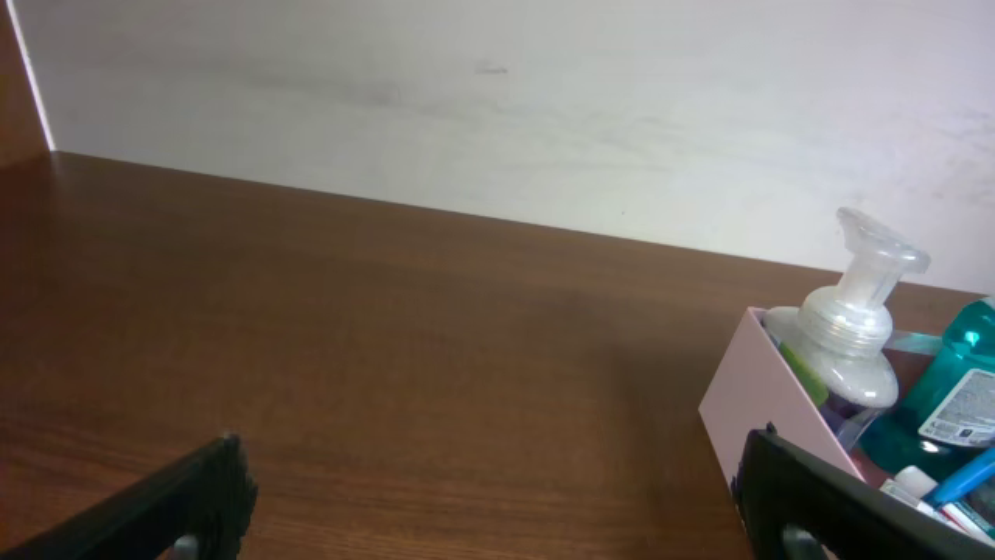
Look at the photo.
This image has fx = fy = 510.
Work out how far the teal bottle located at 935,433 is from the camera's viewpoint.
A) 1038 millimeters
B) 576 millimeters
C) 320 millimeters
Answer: C)
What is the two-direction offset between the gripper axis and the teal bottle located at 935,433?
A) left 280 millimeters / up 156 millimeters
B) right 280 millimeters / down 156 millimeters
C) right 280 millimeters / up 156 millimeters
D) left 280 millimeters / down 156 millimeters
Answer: B)
